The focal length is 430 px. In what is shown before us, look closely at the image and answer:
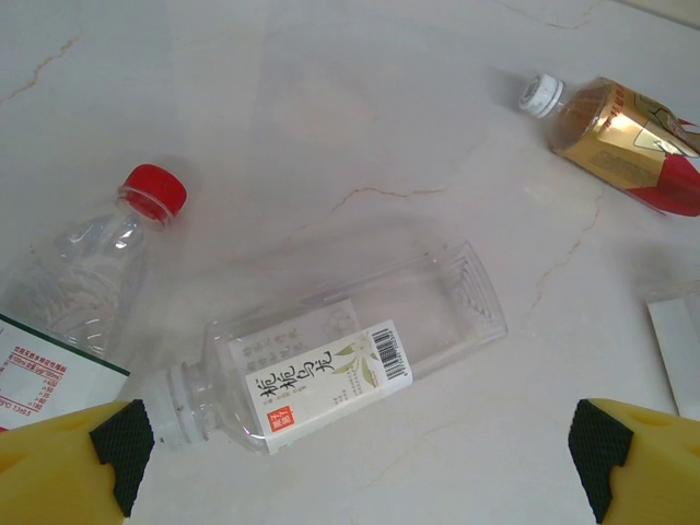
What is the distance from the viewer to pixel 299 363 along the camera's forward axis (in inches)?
8.19

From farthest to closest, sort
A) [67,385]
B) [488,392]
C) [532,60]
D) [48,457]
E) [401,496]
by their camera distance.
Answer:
[532,60] > [488,392] > [401,496] > [67,385] > [48,457]

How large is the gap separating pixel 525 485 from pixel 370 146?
9.90 inches

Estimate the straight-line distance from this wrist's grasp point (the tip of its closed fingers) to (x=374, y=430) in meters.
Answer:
0.177

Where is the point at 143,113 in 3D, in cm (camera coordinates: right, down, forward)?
(-13.4, -9.6, 27.6)

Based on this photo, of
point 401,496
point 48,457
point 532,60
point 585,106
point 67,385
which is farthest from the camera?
point 532,60

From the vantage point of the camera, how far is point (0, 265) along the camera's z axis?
228 millimetres

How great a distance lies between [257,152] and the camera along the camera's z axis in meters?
0.290

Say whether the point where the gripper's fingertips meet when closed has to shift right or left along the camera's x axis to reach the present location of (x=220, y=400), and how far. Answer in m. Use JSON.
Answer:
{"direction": "left", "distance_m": 0.063}

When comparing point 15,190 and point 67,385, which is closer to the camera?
point 67,385

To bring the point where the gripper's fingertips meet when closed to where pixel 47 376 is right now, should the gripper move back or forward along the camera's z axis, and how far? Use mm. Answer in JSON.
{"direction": "forward", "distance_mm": 84}

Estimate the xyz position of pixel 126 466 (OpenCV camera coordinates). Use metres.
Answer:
(-0.046, 0.042, 0.087)

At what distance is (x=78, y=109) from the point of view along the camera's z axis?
265mm

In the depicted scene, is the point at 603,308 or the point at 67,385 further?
the point at 603,308

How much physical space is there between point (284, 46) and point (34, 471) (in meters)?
0.323

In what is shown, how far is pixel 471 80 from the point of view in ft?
1.200

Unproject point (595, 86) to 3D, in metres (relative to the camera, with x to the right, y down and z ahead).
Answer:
(0.189, -0.135, 0.328)

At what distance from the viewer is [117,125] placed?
0.269 meters

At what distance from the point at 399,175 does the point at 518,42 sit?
20.3 cm

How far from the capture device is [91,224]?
0.810 feet

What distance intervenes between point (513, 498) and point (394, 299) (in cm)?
14.5

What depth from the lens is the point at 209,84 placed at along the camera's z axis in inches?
11.62

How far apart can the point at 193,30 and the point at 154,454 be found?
279mm

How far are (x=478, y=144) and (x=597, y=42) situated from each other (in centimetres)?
21.3

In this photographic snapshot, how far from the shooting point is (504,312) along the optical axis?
1.005 ft

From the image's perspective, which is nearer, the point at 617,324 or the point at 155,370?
the point at 155,370

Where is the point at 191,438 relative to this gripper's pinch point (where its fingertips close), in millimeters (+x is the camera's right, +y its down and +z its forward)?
(-75, 46, 104)
